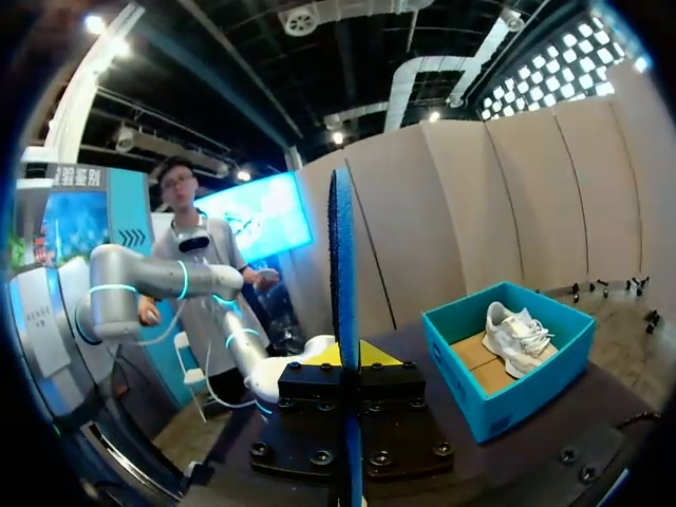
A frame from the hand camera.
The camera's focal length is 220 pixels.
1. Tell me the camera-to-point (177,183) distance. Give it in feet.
~2.2 ft.
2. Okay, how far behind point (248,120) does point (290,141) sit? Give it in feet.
~3.9 ft.
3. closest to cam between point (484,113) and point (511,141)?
Point (511,141).
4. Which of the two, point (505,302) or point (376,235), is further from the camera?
Point (376,235).
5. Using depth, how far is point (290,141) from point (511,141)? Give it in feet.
~17.6 ft.
